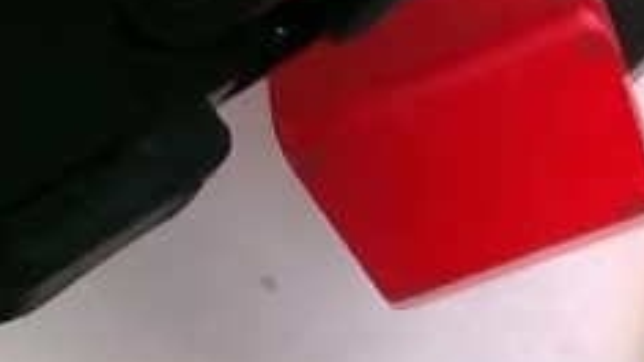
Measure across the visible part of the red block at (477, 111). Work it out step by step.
Physical size ~ 4.8 cm
Opposite edges: (311, 195), (617, 42)
Size in pixels = sqrt((617 - 311)**2 + (195 - 42)**2) = 342 px
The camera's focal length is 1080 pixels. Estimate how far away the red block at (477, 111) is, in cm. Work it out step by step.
Depth = focal length * physical size / size in pixels = 1080 * 4.8 / 342 = 15.2 cm
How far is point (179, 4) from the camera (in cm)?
8.7
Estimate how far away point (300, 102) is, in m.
0.153
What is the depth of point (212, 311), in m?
0.259
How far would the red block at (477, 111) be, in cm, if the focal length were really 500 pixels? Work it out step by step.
Depth = focal length * physical size / size in pixels = 500 * 4.8 / 342 = 7.0 cm
